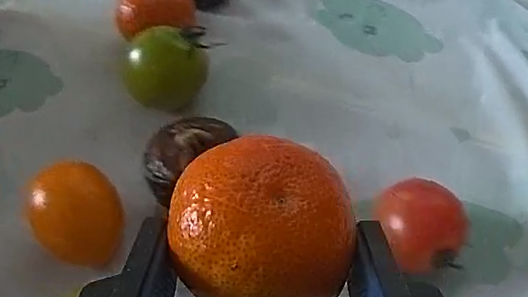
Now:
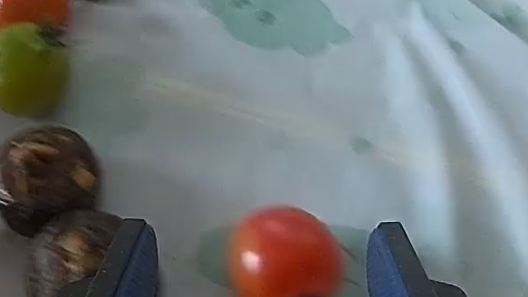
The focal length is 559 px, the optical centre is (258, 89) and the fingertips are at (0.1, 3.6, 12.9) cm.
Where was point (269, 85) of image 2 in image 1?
[379, 85]
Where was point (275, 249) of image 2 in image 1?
[416, 213]
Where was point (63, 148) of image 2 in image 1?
[218, 134]
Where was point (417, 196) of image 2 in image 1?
[511, 175]
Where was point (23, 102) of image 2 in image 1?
[165, 97]
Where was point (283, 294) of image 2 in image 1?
[425, 250]
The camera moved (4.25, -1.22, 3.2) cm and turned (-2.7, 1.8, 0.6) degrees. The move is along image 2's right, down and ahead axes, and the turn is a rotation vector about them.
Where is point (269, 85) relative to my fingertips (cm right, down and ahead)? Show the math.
Same point in image 1: (379, 85)
Lens distortion: small
Without the rotation = (379, 85) rotated by (2.7, -1.8, -0.6) degrees = (361, 58)
Disparity in x = 361 - 269 = 92 px
Pixels from centre = 361 - 258 = 103 px
Depth = (focal length · move right - pixels from centre · move ahead) / disparity = (559 · 4.25 - 103 · 3.2) / 92 = (2375.75 - 329.6) / 92 = 2046.15 / 92 = 22.2 cm
Right of the camera = (x - centre x) · depth / focal length = (269 - 258) · 22.2 / 559 = 0.4 cm
Down from the camera = (y - centre y) · depth / focal length = (85 - 89) · 22.2 / 559 = -0.2 cm
Offset = (right, down, depth) - fingertips = (0.4, -0.2, 22.2) - (0.1, 3.6, 12.9) = (0.3, -3.8, 9.3) cm
Would closing now pinch that exact spot? no
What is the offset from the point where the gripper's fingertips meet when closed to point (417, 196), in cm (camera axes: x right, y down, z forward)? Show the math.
Same point in image 1: (511, 175)
Lens distortion: too large to triangulate
Depth by eye ≈ 18.3 cm
Right of the camera ≈ 5.4 cm
Down from the camera ≈ 3.7 cm
Offset = (right, down, depth) - fingertips = (5.4, 3.7, 18.3) - (0.1, 3.6, 12.9) = (5.3, 0.1, 5.4) cm
Would closing now pinch that exact spot? no
